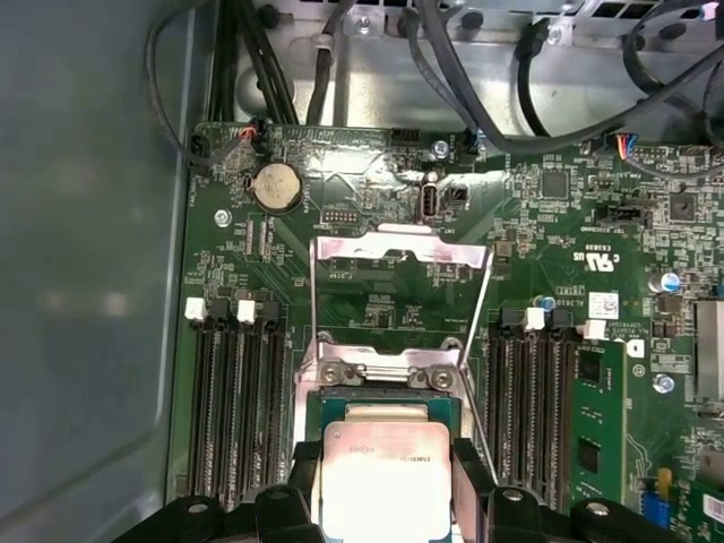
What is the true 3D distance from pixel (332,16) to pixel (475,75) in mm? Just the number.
75
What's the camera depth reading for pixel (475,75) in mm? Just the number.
218
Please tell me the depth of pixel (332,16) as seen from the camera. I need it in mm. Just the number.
212
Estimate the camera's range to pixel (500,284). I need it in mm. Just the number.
196
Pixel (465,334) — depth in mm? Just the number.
192
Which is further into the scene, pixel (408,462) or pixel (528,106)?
pixel (528,106)
